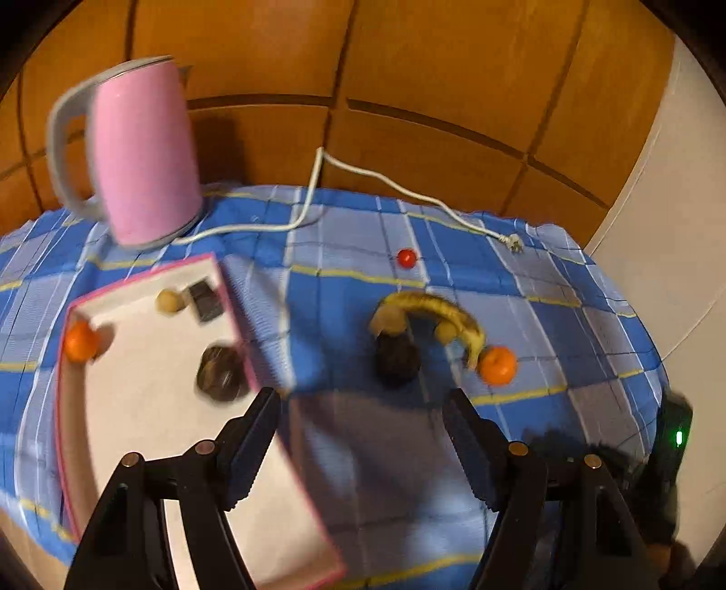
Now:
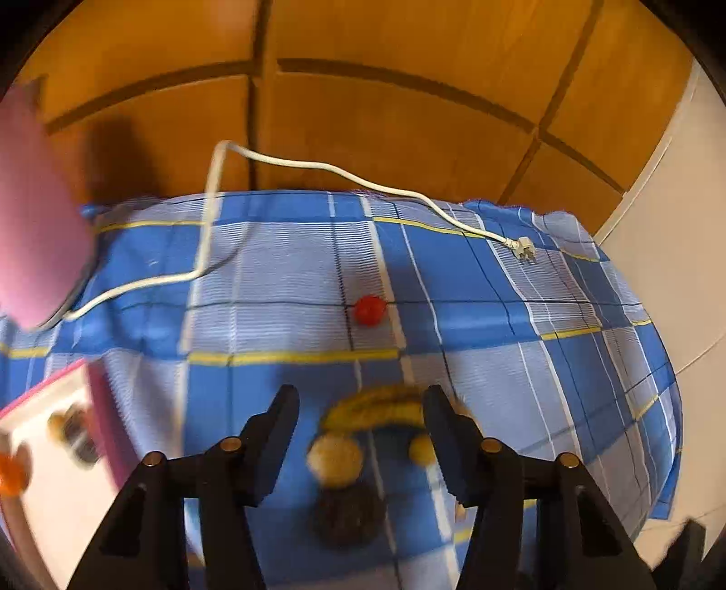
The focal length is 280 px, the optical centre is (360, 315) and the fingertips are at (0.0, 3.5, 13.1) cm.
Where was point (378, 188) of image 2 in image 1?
[411, 194]
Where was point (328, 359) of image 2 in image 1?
[381, 281]
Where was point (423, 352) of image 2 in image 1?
[441, 286]
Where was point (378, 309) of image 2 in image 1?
[412, 258]
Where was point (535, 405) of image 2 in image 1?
[522, 335]
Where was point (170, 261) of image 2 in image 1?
[268, 219]
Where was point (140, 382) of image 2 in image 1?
[256, 275]
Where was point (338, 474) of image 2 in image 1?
[392, 327]
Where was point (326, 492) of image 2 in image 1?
[382, 338]
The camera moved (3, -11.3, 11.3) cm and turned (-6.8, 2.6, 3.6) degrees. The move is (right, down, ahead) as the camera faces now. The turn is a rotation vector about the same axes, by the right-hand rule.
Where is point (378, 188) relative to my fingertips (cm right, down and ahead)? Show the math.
In image 1: (411, 194)
Lens distortion: too large to triangulate
Depth by eye ≈ 29.6 cm
Right of the camera ≈ 2.1 cm
Down from the camera ≈ -14.6 cm
From the fingertips = (right, down, depth) − fingertips = (2.1, -14.6, 29.6) − (0.0, 3.5, 13.1) = (2.1, -18.1, 16.5) cm
If I closed now, would that point be between the fingertips? no
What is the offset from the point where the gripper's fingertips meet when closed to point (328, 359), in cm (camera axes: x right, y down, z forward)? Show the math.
In image 1: (381, 281)
Lens distortion: small
Without the rotation = (381, 281) rotated by (6.8, -2.6, -3.6) degrees = (365, 246)
Parallax in y = 246 − 359 = -113 px
Pixels from centre = 246 − 315 = -69 px
Depth = (focal length × move down − pixels from centre × move ahead) ÷ parallax = (280 × (-11.3) − (-69) × 11.3) ÷ (-113) = (-3164 − (-779.7)) ÷ (-113) = -2384.3 ÷ (-113) = 21.1 cm
Right of the camera = (x − centre x) × depth ÷ focal length = (328 − 360) × 21.1 ÷ 280 = -2.4 cm
Down from the camera = (y − centre y) × depth ÷ focal length = (359 − 315) × 21.1 ÷ 280 = 3.3 cm
From the fingertips = (right, down, depth) − fingertips = (-2.4, 3.3, 21.1) − (0.0, 3.5, 13.1) = (-2.4, -0.2, 8.0) cm
If I closed now, would that point be between the fingertips? no
